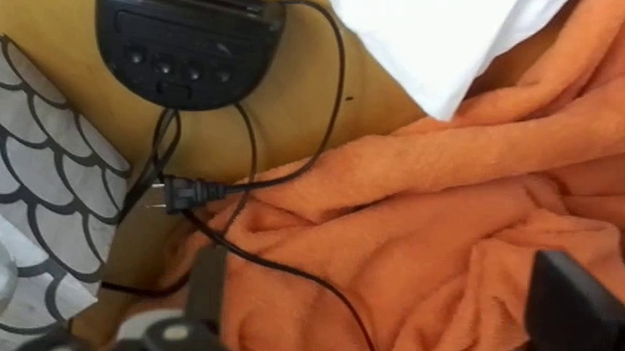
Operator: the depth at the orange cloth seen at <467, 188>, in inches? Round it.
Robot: About 16 inches.
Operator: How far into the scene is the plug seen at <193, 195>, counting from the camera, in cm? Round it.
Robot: About 42 centimetres.
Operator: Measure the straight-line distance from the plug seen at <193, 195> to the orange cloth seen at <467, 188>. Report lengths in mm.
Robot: About 165 millimetres.
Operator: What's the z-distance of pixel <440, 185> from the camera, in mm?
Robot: About 396 millimetres.
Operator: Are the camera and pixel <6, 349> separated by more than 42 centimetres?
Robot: No.
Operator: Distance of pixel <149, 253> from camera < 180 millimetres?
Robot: No.
